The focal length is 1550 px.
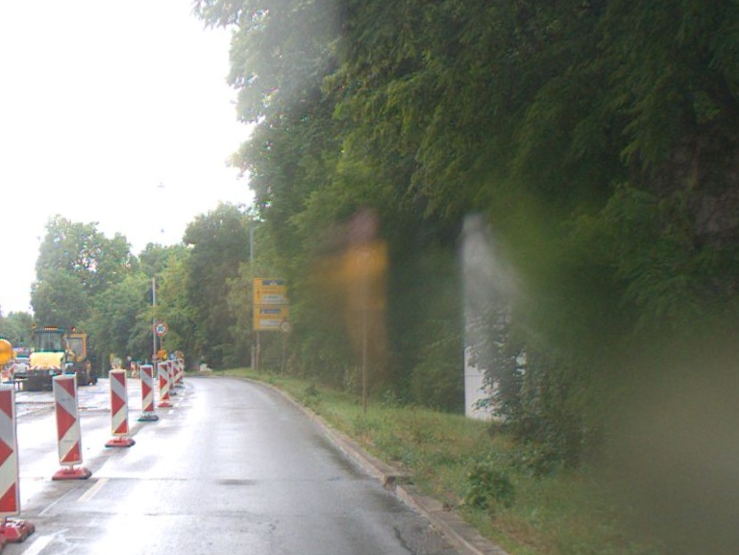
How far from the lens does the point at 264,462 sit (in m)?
22.0

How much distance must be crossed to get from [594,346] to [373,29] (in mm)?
3904

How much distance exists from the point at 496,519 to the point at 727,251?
4.43 m

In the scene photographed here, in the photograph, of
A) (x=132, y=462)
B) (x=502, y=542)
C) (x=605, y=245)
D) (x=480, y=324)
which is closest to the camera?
(x=502, y=542)

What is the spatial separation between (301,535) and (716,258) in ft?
17.4

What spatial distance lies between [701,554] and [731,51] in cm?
539

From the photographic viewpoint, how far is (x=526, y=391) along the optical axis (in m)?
27.9

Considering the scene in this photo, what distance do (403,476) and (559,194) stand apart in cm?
522

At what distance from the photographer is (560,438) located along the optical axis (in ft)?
73.0

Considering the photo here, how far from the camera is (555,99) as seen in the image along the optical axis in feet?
59.7

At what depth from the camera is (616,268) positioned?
51.3 feet

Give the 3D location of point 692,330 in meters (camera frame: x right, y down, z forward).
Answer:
(3.19, 0.50, 15.58)

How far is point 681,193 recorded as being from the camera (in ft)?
57.8

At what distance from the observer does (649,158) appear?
16.3 m

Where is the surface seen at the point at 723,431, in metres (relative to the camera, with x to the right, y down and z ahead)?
(3.64, 1.51, 16.18)

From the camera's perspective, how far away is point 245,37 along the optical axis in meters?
17.2

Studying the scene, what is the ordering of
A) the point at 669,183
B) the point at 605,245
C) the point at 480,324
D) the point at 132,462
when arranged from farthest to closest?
the point at 480,324, the point at 132,462, the point at 669,183, the point at 605,245

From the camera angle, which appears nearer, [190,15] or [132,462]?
[190,15]

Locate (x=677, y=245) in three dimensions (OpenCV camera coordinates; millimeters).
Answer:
(2939, -283, 15073)

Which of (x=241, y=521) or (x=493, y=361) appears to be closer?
(x=241, y=521)

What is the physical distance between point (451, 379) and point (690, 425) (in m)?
26.9

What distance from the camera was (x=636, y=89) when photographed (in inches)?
691
